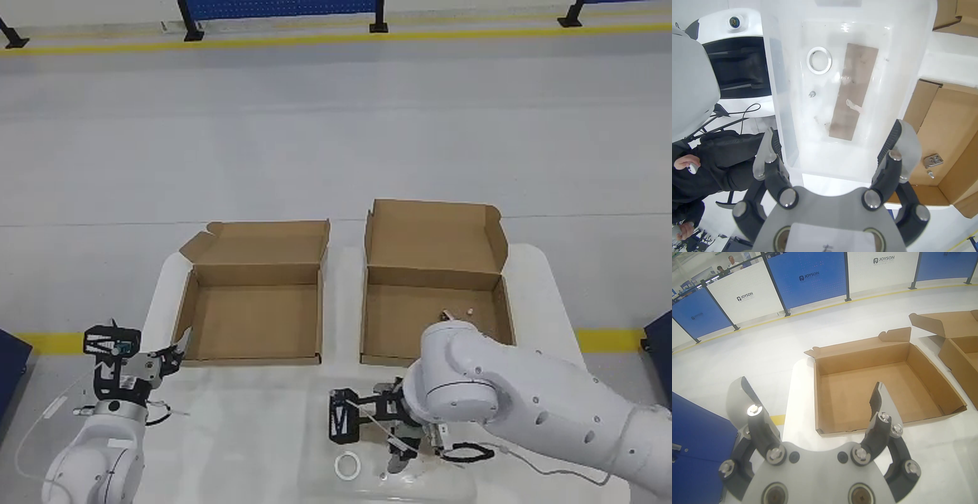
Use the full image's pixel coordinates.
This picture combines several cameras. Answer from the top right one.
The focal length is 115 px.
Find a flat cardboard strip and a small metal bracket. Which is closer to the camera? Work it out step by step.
Flat cardboard strip: at (860, 62), depth ≈ 22.3 cm
Small metal bracket: at (934, 160), depth ≈ 29.0 cm
Depths: 22.3 < 29.0
Closer to the camera: flat cardboard strip
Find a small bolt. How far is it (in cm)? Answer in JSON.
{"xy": [811, 93], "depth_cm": 25.2}
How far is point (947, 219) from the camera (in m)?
1.545
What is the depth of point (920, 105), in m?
0.211
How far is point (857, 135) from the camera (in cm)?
30.0
